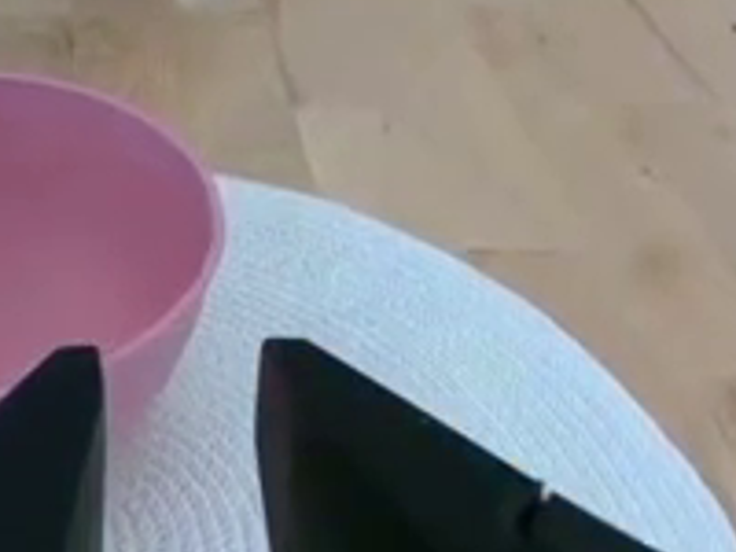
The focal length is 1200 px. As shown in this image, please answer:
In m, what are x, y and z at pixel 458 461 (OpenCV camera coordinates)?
(0.005, 0.012, 0.084)

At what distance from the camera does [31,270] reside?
0.374 metres

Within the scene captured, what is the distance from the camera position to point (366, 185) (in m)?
0.473

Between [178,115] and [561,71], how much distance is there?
17.8 centimetres

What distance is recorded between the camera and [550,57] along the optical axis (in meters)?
0.578

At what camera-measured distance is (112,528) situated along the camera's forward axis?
322 mm

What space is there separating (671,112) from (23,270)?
11.84 inches

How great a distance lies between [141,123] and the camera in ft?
1.138

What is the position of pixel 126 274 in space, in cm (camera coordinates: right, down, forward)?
(-7.3, 0.0, 36.0)

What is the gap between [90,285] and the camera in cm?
36.8

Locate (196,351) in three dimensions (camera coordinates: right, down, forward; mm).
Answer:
(-55, 24, 381)

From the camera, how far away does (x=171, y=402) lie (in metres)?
0.362

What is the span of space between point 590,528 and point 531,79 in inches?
19.49

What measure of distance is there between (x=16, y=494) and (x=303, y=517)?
0.028 m

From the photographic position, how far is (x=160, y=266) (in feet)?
1.133

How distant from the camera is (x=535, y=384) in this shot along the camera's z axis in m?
0.394

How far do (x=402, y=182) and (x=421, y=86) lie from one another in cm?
7.9

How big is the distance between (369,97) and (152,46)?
0.102 meters
